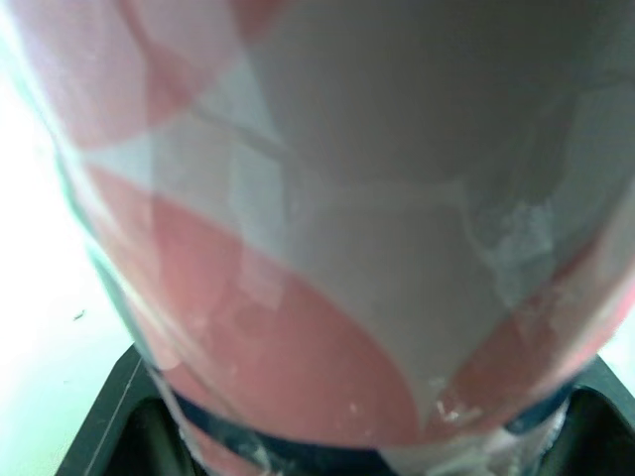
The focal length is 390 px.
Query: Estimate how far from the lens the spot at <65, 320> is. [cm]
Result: Close to 12.0cm.
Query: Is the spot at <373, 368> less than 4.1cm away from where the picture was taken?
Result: nope
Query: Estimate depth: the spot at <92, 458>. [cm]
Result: Depth: 6.0cm.
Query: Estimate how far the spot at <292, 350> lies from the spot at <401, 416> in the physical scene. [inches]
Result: The distance is about 1.0in.
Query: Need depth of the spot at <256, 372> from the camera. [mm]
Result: About 82mm from the camera.
